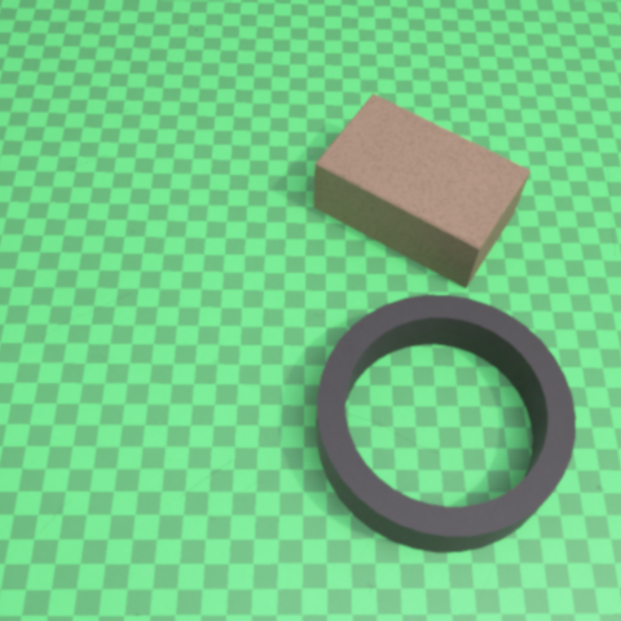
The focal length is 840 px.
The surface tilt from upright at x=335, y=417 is 90°.
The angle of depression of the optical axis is 61°.
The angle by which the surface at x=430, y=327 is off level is 90°.
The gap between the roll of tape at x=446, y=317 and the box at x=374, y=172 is 0.02 metres.
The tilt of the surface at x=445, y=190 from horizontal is 0°.
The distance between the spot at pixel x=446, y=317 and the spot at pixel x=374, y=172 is 0.07 metres.
